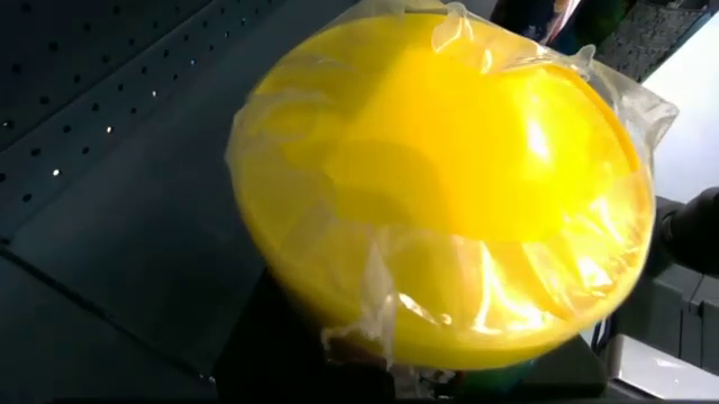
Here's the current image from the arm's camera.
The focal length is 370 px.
- What's the z-distance of pixel 196,355 from the camera, in cm?
- In camera coordinates, pixel 196,355 has a depth of 22.4 cm.
- What's the z-distance of pixel 28,63 from the camera, in cm?
- In camera coordinates, pixel 28,63 has a depth of 22.6 cm.
- What's the z-distance of pixel 132,274 from the camera, in cm?
- In camera coordinates, pixel 132,274 has a depth of 24.2 cm.
